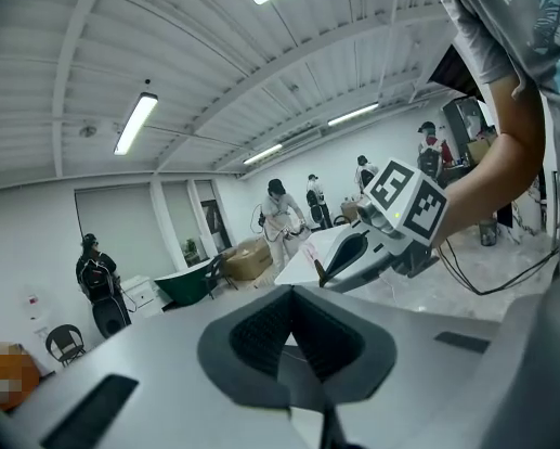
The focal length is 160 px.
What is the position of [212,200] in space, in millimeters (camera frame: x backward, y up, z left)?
(-4652, 701, 1998)

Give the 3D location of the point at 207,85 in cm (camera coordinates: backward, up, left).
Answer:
(-155.8, 172.2, 94.9)

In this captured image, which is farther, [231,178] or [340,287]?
[231,178]

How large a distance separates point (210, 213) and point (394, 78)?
553.0 centimetres

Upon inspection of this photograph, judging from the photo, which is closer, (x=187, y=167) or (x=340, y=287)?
(x=340, y=287)

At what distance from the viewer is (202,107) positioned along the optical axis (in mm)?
1963

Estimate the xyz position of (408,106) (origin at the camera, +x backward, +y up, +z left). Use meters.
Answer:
(-2.780, 2.915, -3.222)

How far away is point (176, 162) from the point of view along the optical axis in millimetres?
3305

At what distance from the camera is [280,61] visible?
1.412 m

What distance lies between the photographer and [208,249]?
4130 millimetres

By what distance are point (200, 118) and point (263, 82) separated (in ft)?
3.766

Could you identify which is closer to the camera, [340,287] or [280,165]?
[340,287]

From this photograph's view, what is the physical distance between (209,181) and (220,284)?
2964 millimetres

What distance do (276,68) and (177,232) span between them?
12.217 ft

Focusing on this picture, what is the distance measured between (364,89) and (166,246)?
5.267 meters

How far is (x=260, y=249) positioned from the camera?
3.381 metres

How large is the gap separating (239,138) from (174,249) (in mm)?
2844

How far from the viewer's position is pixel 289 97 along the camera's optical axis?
2.338 metres

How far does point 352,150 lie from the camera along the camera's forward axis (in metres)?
3.805

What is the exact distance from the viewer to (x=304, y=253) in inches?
81.17

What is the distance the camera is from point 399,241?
0.149 metres

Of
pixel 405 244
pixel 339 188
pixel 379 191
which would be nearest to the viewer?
pixel 405 244

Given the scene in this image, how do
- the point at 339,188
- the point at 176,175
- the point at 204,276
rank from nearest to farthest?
the point at 204,276 < the point at 176,175 < the point at 339,188
